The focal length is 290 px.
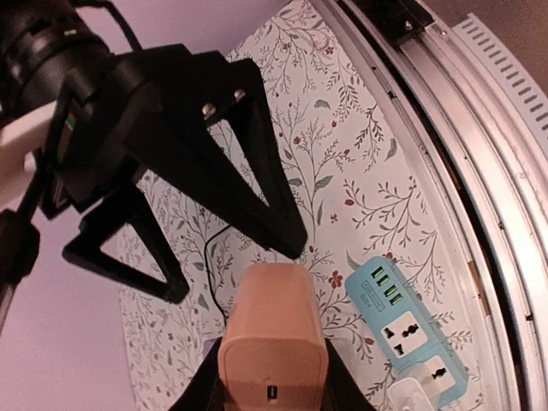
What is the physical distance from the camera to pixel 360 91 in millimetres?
335

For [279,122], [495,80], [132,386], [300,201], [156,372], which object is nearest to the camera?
[495,80]

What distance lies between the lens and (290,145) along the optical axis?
39.0 cm

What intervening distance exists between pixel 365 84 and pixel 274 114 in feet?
0.47

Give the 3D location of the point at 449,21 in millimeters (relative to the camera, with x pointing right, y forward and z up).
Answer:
(219, 267, 221)

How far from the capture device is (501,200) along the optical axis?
0.21m

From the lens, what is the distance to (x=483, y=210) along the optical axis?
0.738 feet

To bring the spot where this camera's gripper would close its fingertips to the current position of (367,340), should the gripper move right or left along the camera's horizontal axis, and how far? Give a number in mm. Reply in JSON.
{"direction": "right", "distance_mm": 100}

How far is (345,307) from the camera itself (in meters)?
0.29

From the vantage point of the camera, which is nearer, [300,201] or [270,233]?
[270,233]

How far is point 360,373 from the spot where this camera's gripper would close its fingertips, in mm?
236

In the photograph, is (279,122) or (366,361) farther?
(279,122)

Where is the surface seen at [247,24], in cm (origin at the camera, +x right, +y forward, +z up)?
(-5.3, 55.6, 38.4)

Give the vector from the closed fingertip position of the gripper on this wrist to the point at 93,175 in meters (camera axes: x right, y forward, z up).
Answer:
(-0.070, 0.008, 0.063)

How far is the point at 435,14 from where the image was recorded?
27.9 cm

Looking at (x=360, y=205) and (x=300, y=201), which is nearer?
(x=360, y=205)

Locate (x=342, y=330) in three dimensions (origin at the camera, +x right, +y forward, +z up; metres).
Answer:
(0.077, 0.290, -0.141)

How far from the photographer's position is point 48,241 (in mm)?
555

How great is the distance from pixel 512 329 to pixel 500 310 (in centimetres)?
2.4

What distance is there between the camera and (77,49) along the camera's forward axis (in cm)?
10.3

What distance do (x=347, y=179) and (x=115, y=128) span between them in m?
0.28

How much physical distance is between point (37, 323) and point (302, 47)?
755 mm

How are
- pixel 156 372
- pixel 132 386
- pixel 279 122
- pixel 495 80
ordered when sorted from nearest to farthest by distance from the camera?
pixel 495 80
pixel 279 122
pixel 156 372
pixel 132 386

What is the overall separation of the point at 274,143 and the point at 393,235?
206mm

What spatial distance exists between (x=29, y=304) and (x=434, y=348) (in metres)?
0.72

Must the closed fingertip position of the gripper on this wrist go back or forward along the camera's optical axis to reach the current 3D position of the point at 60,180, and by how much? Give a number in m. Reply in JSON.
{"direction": "forward", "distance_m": 0.022}

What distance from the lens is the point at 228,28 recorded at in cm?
55.6
